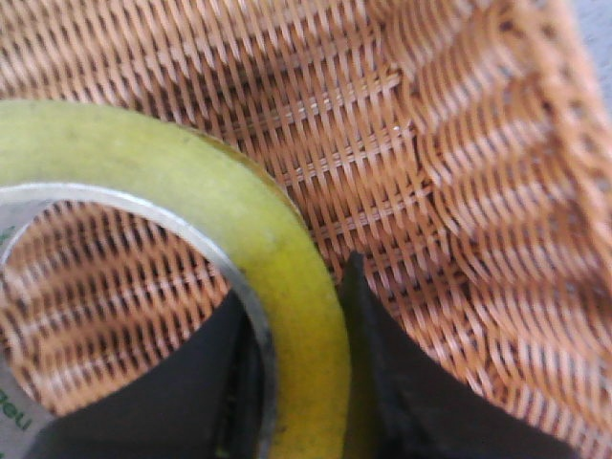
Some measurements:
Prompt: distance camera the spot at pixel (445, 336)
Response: Roughly 186mm.

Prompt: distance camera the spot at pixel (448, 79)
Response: Roughly 160mm.

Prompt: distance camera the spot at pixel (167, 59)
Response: Roughly 193mm.

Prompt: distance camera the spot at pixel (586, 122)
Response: Roughly 130mm.

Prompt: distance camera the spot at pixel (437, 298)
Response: Roughly 186mm.

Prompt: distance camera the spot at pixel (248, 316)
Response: Roughly 101mm.

